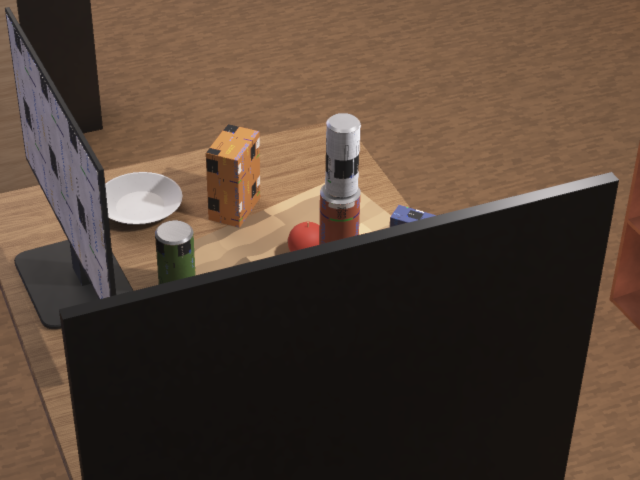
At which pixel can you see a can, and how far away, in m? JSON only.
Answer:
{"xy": [342, 155], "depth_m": 2.232}

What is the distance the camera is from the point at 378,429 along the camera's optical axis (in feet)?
6.924

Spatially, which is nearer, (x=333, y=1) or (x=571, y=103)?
(x=571, y=103)

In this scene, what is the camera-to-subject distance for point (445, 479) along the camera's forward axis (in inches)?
88.59

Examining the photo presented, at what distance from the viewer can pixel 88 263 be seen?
2341 millimetres

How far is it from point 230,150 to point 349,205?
0.374 metres

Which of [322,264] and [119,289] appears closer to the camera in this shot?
[322,264]

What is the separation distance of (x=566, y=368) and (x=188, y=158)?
38.05 inches

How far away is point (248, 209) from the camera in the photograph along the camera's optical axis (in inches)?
105.44

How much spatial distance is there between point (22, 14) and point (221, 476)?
212.0 cm

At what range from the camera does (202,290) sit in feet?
5.929

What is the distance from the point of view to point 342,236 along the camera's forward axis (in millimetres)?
2327

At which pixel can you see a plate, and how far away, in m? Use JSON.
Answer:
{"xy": [142, 197], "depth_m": 2.718}

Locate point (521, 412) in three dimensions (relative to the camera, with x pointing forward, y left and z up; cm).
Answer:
(222.2, -31.5, -26.9)

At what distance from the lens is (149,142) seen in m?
4.095

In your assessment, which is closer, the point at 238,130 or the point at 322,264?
the point at 322,264

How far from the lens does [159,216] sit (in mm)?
2664

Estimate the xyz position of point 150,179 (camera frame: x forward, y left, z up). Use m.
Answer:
(2.741, 0.326, 0.117)

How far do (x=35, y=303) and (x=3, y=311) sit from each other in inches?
43.14
